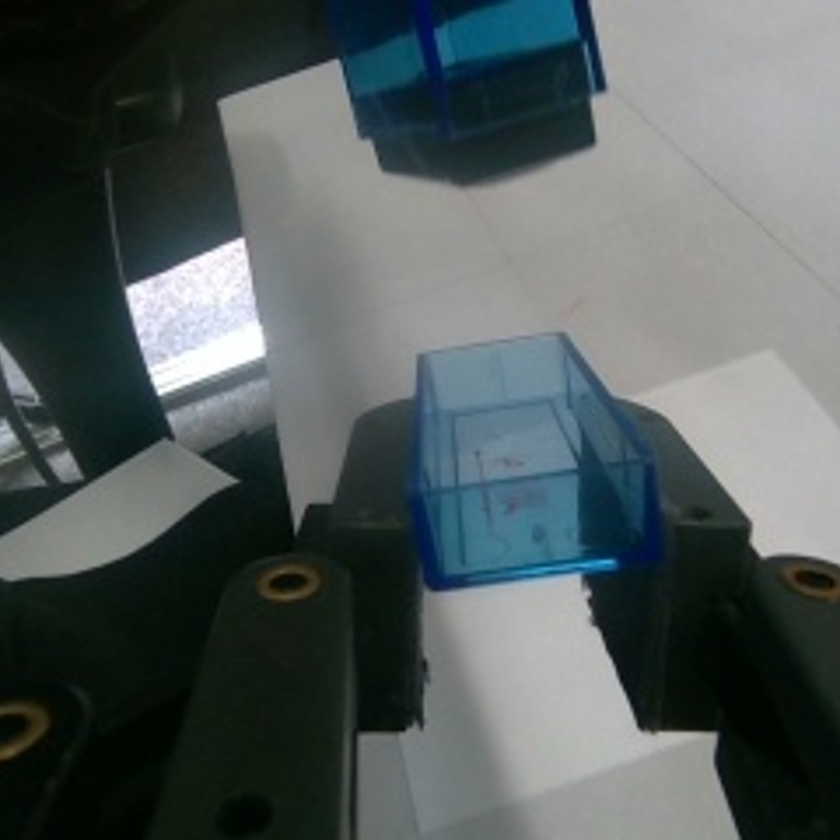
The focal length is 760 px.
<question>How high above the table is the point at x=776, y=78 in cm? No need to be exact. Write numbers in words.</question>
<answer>zero centimetres</answer>
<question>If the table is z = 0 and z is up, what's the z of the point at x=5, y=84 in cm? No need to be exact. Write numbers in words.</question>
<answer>eleven centimetres</answer>
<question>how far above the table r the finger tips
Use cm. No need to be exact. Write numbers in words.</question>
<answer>ten centimetres</answer>
